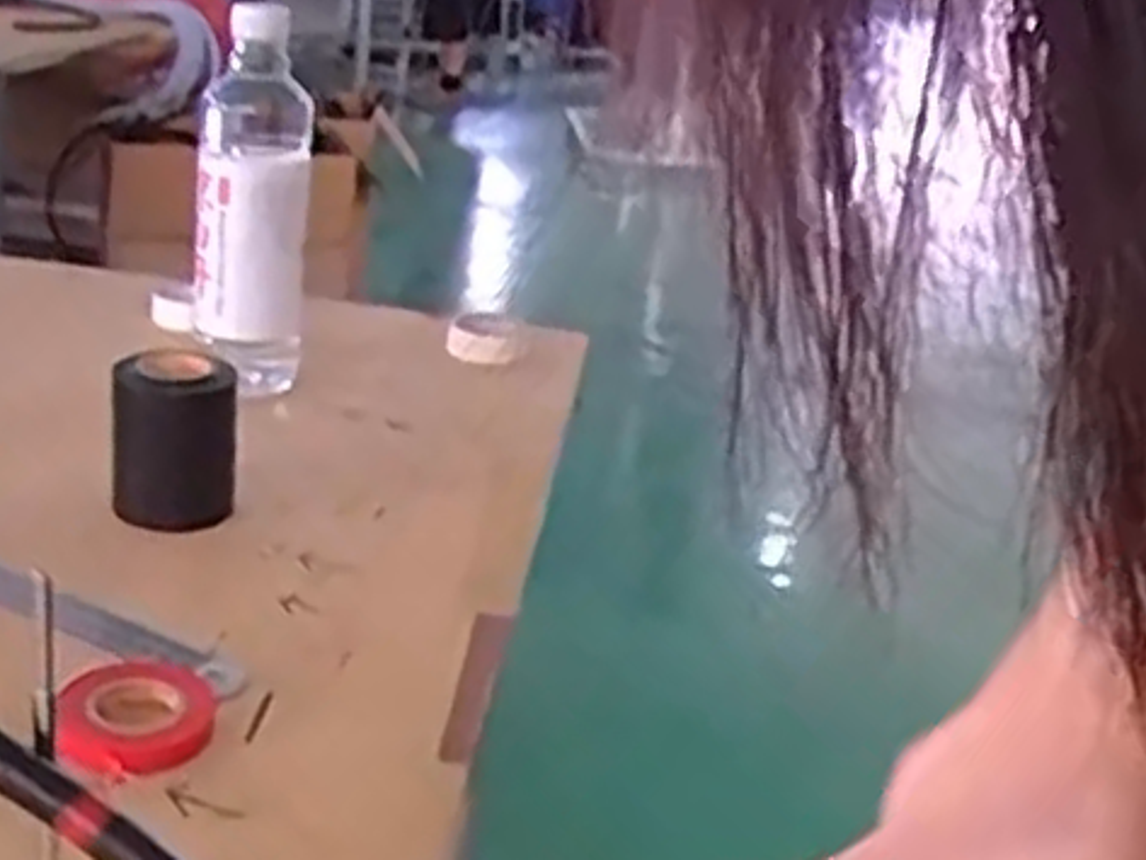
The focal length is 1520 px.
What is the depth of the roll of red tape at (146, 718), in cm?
56.5
